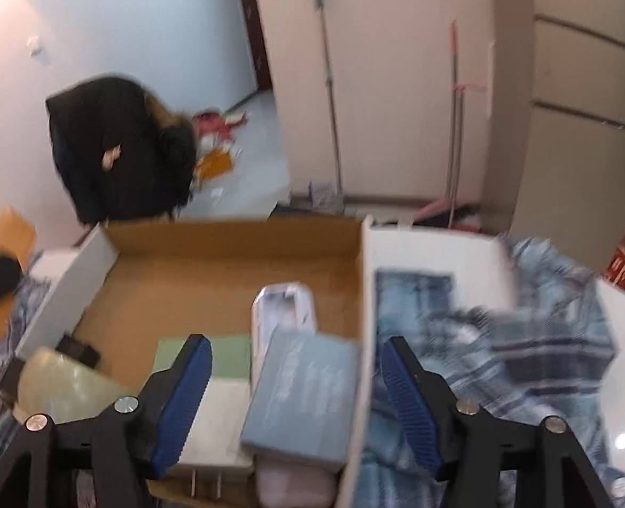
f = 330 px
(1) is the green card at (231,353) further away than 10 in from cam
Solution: No
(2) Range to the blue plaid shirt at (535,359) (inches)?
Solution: 6.1 in
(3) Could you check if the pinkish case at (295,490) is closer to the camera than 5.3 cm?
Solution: No
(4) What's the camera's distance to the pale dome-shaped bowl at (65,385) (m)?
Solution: 0.116 m
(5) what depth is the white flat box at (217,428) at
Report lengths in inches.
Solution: 5.4 in
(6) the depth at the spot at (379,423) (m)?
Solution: 0.156 m
